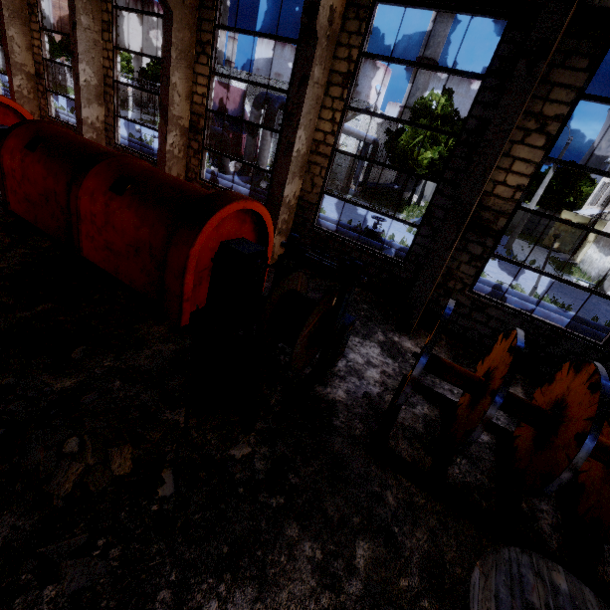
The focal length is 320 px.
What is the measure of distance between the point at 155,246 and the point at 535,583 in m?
6.56

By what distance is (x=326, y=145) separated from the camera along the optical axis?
831 cm

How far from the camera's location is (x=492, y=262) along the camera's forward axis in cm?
2108

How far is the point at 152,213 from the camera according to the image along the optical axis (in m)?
5.71

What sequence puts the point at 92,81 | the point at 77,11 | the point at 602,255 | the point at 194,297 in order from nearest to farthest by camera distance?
the point at 194,297 → the point at 77,11 → the point at 92,81 → the point at 602,255

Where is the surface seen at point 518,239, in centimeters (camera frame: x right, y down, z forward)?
(2511, -767, 3727)

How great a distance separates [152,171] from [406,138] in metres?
26.3

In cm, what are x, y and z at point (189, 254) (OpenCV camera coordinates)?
(-184, -81, 511)

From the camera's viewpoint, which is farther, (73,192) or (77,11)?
(77,11)

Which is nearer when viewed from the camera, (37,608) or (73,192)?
(37,608)

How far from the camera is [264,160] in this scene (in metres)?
17.3

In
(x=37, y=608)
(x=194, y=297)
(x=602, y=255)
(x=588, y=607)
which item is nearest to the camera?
(x=37, y=608)

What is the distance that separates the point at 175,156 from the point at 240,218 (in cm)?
598

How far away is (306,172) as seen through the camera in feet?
28.9

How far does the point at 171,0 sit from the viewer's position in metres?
8.34

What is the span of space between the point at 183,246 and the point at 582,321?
39.5ft

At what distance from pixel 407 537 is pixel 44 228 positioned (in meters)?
9.31

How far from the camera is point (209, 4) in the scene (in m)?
8.78

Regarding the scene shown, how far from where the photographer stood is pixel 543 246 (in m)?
37.0

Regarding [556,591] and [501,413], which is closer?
[556,591]

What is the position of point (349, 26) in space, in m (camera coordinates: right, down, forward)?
(1.01, -6.30, 7.27)

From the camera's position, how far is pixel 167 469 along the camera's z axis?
356 cm

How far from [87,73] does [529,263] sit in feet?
93.2
